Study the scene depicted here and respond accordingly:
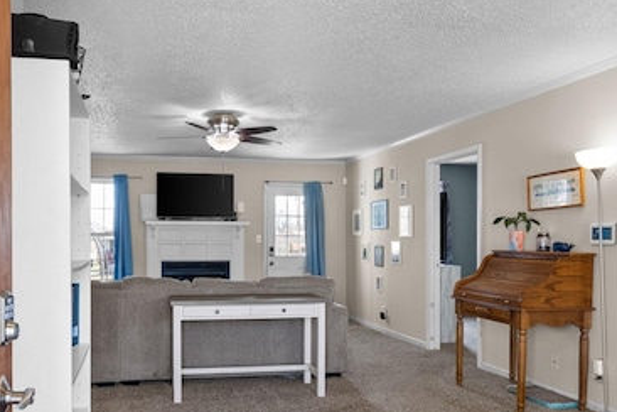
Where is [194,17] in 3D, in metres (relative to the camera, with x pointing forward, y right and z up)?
(3.35, -0.61, 0.99)

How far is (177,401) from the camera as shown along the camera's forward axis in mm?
4368

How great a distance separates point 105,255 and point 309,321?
4362mm

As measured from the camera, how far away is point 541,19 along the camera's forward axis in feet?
11.4

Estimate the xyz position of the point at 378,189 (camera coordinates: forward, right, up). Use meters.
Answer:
(7.97, 0.88, 0.19)

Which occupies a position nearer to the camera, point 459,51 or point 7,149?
point 7,149

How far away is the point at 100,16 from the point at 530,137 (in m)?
3.35

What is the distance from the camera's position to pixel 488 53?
4041 millimetres

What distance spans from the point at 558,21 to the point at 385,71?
1.24 m

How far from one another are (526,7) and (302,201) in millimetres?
5932

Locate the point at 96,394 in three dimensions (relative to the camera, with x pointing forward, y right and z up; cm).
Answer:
(458, -162, -144)

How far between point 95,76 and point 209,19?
1.51 meters

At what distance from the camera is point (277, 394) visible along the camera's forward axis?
4642 millimetres

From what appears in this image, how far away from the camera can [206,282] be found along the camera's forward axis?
5140 mm

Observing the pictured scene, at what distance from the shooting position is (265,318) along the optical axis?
4.63 meters

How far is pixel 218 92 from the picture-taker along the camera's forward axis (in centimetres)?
494

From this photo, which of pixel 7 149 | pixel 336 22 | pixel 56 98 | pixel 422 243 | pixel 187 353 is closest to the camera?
pixel 7 149

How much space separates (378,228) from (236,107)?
3.13 m

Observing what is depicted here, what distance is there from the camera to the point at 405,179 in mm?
7212

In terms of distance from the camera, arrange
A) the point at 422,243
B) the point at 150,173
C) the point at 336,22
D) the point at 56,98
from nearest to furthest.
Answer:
the point at 56,98
the point at 336,22
the point at 422,243
the point at 150,173

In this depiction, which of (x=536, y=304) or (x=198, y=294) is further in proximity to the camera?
(x=198, y=294)

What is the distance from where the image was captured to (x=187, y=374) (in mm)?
4502

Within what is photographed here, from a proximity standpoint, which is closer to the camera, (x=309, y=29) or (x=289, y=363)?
(x=309, y=29)
